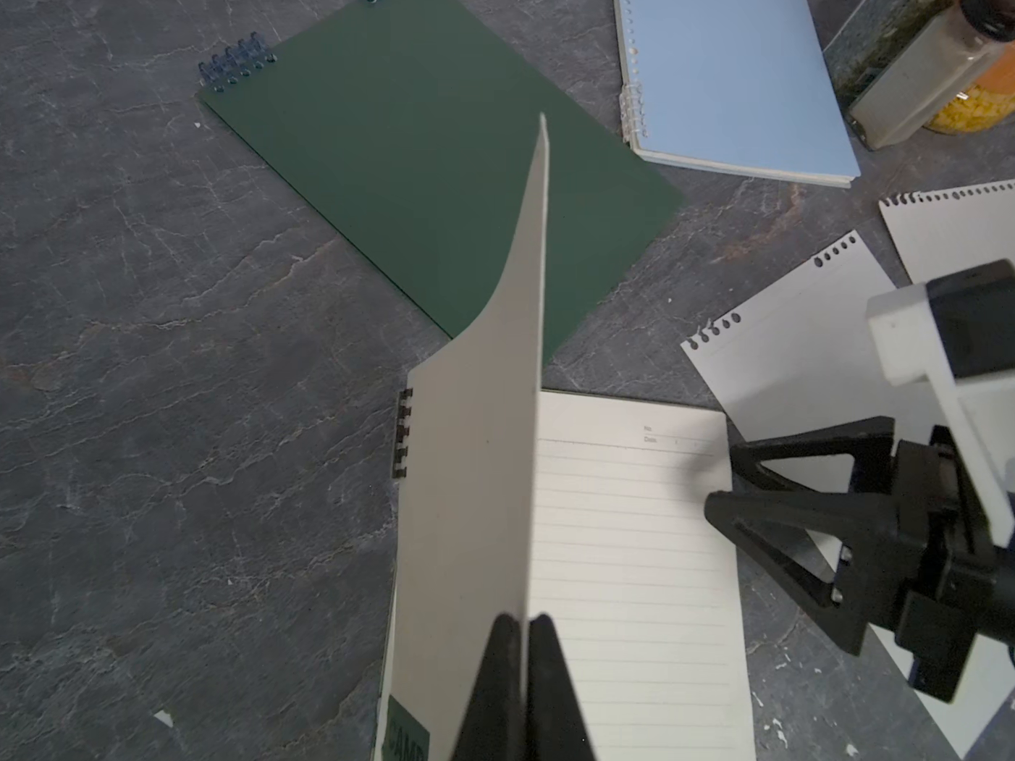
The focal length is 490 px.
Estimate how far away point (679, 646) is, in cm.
24.8
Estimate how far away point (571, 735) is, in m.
0.065
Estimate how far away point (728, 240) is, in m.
0.342
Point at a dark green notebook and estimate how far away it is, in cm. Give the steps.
Position in the image: (392, 111)
Endpoints: (308, 29), (601, 298)
Size in the image = sqrt((601 - 308)^2 + (298 - 29)^2) = 398 px
Physical size: about 26.3 cm
Depth = focal length * physical size / size in the image = 490 * 26.3 / 398 = 32.4 cm
